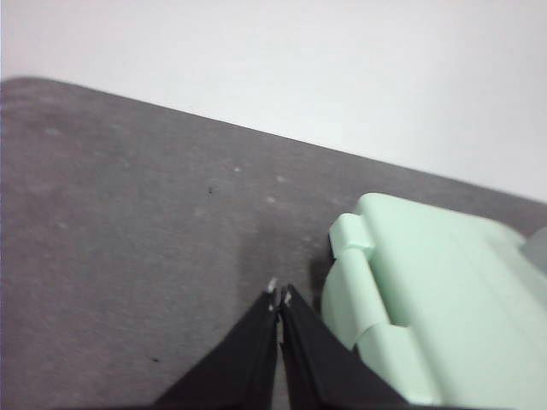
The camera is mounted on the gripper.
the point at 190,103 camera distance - 0.689 m
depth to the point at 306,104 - 0.699 m
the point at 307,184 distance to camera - 0.562 m
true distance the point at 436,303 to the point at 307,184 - 0.344 m
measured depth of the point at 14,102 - 0.527 m
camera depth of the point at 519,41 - 0.662 m
